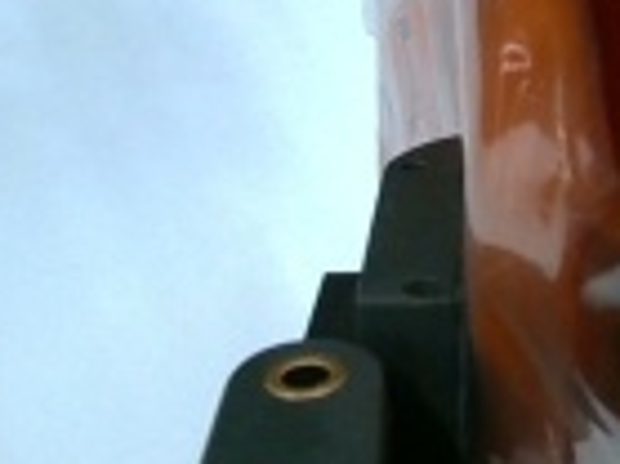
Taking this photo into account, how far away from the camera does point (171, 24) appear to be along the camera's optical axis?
466 mm

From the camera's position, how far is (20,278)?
0.391m

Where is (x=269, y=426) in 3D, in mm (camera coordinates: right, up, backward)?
(-2, -14, -71)

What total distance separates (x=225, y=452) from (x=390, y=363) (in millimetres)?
17

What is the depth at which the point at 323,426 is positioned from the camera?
0.070 m

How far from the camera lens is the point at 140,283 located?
0.383 metres

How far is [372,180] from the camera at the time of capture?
1.312ft

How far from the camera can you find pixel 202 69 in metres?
0.446

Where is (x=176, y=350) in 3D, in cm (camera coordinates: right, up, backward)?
(-4.5, -4.1, -36.5)

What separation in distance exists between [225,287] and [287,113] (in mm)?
89

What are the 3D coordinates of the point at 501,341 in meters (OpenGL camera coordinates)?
(0.016, -0.009, -0.080)

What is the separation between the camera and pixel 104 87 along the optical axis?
445 mm

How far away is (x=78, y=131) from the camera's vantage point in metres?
0.431

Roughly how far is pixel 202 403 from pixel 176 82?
15.8cm

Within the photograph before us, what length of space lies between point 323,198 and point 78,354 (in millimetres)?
107

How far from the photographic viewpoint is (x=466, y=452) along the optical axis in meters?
0.081
